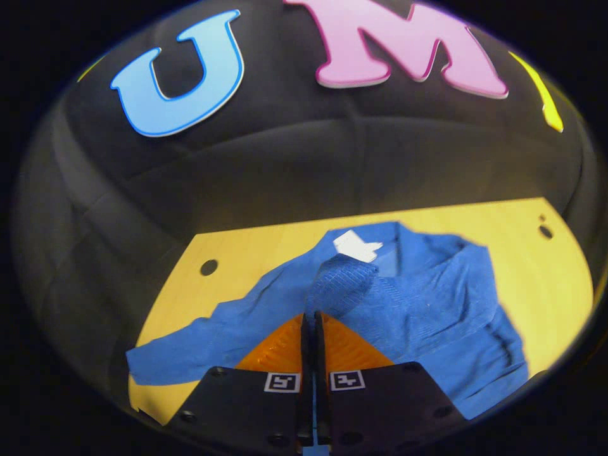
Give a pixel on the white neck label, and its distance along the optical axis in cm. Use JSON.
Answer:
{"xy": [357, 246], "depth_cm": 39.5}

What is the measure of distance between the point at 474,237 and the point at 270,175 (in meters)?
0.470

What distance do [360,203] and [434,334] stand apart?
338 millimetres

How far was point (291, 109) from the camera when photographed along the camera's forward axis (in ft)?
0.942

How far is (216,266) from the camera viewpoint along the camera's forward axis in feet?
1.487

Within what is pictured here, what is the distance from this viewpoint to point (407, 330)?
216mm

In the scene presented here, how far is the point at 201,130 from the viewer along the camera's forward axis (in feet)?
1.021

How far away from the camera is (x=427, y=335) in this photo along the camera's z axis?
7.91 inches

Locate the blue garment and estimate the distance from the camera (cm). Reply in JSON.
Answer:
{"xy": [443, 316], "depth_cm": 21.8}

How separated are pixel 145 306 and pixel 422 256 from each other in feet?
2.689

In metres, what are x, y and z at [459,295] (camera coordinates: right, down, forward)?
(0.245, 0.119, 0.234)

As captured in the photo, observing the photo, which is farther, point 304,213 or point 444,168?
point 304,213

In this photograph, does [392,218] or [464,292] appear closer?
[464,292]

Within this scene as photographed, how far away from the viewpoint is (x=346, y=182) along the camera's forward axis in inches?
15.81

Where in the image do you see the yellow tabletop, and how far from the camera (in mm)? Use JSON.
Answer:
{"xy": [253, 253], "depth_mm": 464}

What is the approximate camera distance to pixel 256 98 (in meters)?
0.269

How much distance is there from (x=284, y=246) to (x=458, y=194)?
44.7 cm

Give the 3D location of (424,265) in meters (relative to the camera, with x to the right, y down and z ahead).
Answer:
(0.213, 0.075, 0.311)

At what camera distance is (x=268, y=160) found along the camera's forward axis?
37.1cm
